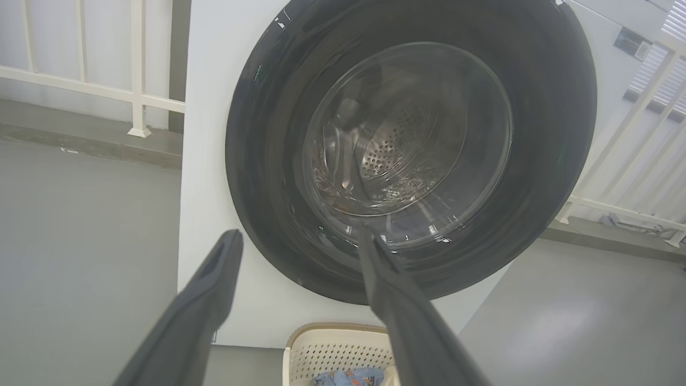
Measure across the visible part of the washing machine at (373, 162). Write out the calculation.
Real size ≈ 54.2 cm
Endpoints: (183, 162), (584, 162)
Apparent size = 584 − 183 = 401 px
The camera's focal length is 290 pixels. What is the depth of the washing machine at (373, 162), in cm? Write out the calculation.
Distance from the camera = focal length × real size ÷ apparent size = 290 × 54.2 ÷ 401 = 39.2 cm
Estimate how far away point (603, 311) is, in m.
1.070
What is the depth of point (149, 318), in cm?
60.0
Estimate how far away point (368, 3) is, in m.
0.288
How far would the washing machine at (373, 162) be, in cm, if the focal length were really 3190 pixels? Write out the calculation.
Distance from the camera = focal length × real size ÷ apparent size = 3190 × 54.2 ÷ 401 = 431.2 cm
